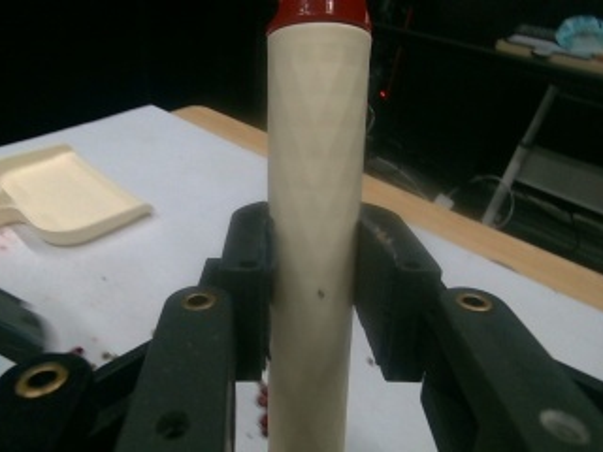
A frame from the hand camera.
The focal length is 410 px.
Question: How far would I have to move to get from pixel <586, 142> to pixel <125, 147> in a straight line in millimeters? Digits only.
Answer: 1485

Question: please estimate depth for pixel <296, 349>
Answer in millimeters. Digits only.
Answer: 98

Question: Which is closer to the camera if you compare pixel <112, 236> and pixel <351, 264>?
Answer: pixel <351, 264>

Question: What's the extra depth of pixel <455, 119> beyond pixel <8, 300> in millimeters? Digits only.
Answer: 1601

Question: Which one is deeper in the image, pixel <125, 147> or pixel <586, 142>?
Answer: pixel <586, 142>

